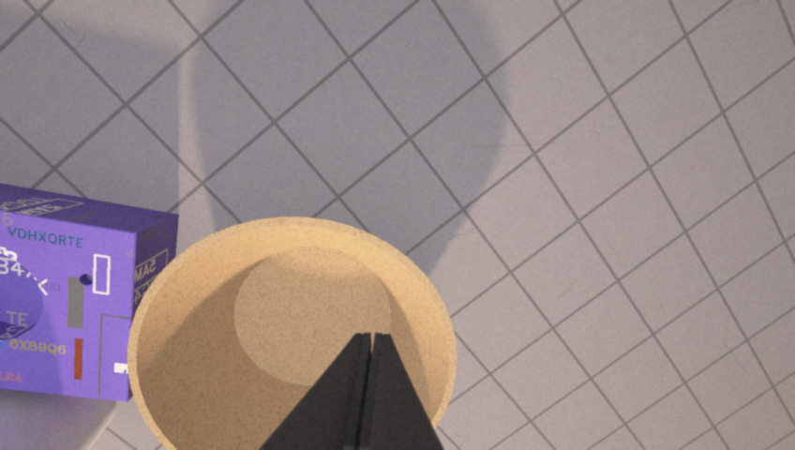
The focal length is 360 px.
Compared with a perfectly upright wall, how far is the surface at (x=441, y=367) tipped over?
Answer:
22°
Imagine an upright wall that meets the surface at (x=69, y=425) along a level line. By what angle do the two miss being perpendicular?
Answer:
88°
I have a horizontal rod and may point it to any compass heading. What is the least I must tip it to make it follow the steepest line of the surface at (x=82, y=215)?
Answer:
90°
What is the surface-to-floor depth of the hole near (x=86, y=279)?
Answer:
4 mm
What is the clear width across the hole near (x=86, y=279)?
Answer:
5 mm
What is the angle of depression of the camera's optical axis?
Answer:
75°
